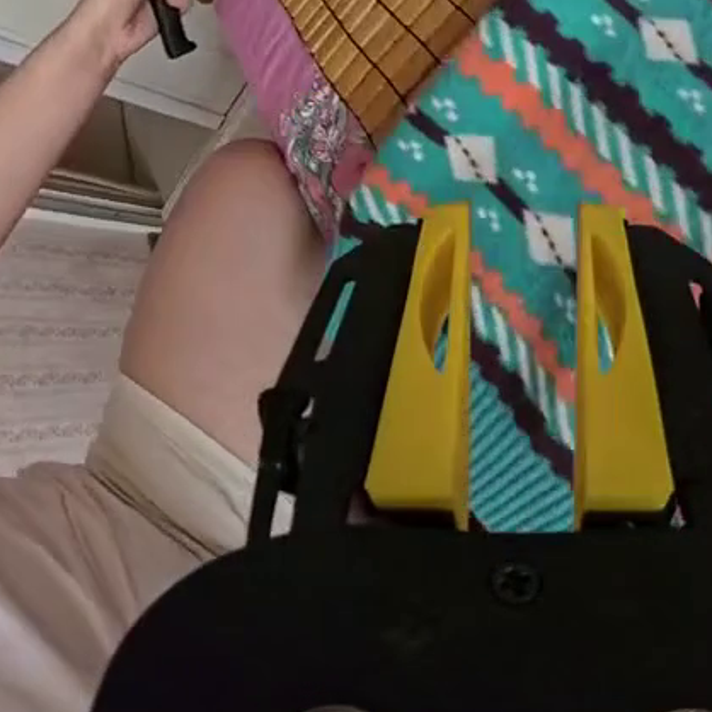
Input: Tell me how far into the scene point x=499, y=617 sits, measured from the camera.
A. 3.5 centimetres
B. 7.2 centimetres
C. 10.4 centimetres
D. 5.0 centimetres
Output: D
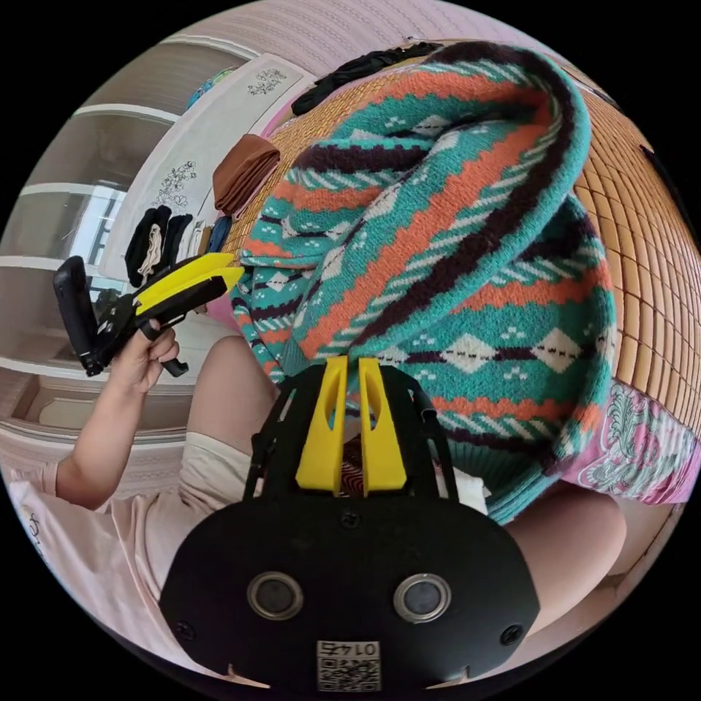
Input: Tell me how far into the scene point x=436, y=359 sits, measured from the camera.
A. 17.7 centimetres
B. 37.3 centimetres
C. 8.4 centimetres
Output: A
